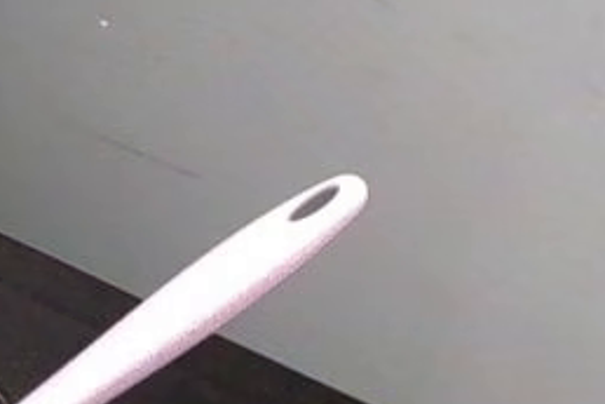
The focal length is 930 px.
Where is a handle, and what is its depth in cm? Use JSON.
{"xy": [280, 240], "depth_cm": 17.7}
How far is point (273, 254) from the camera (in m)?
0.176
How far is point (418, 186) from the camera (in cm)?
70.7
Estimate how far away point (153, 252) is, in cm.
79.9
